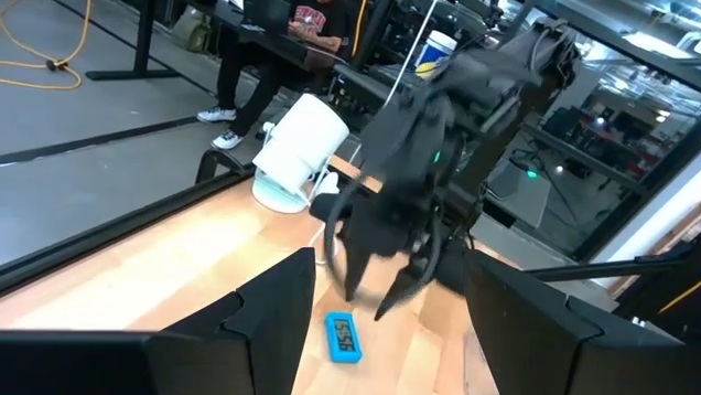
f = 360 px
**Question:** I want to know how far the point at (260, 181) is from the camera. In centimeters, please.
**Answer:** It's 64.8cm away.

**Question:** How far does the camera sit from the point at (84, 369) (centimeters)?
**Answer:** Around 3.6cm.

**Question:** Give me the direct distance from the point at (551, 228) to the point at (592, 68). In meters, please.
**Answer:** Looks like 1.498m.

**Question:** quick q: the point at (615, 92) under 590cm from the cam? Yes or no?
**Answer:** yes

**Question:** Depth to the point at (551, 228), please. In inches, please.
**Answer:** 136.9in.

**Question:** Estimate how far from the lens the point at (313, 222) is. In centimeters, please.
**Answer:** I'd estimate 64.5cm.

